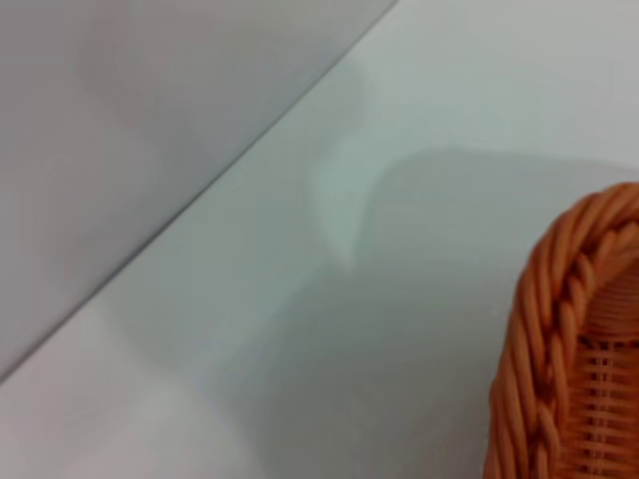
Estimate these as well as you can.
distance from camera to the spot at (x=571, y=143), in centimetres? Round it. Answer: 28 centimetres
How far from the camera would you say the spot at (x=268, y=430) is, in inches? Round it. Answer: 11 inches
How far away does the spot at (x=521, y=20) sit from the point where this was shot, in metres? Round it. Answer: 0.29 metres
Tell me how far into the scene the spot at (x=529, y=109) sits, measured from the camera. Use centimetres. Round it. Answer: 29 centimetres
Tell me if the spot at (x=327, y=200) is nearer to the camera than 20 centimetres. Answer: No
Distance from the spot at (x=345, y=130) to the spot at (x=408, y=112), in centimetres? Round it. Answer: 3 centimetres
